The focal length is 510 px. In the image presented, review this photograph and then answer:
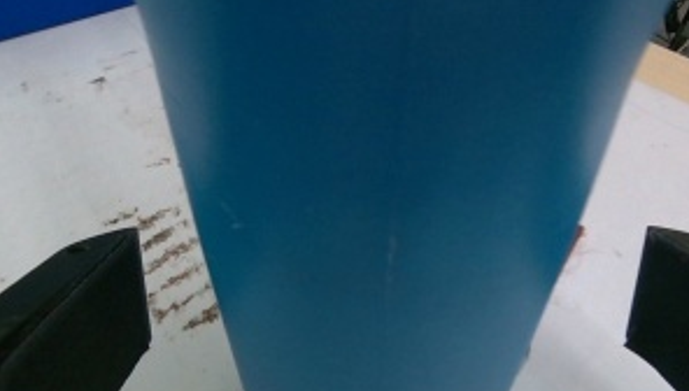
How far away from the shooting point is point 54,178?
0.765 ft

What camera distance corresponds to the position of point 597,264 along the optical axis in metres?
0.196

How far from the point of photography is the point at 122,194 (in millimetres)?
225

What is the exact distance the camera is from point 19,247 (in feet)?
0.666

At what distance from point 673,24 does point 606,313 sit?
1211mm

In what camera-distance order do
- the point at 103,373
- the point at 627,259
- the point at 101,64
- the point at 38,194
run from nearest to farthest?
the point at 103,373 → the point at 627,259 → the point at 38,194 → the point at 101,64

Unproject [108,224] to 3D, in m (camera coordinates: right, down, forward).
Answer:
(-0.099, 0.012, 0.212)

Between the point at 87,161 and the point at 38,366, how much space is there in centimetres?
20.3

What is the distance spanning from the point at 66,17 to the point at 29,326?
343 millimetres

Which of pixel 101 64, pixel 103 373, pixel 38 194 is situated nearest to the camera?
pixel 103 373

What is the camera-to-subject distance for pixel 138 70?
0.300 meters

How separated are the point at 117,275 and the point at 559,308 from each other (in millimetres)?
156

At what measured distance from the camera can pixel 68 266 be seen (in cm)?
7.6

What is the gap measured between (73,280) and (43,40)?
318mm

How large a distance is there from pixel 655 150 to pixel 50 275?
0.261 m

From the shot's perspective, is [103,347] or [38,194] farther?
[38,194]

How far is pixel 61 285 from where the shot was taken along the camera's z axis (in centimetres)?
7.0

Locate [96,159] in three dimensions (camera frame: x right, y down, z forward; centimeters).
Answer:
(-11.9, -1.7, 24.2)

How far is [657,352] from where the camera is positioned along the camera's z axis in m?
0.087

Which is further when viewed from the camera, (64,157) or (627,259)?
(64,157)

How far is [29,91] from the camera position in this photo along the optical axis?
28.4 centimetres

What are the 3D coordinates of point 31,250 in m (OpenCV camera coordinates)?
(-0.127, 0.022, 0.202)
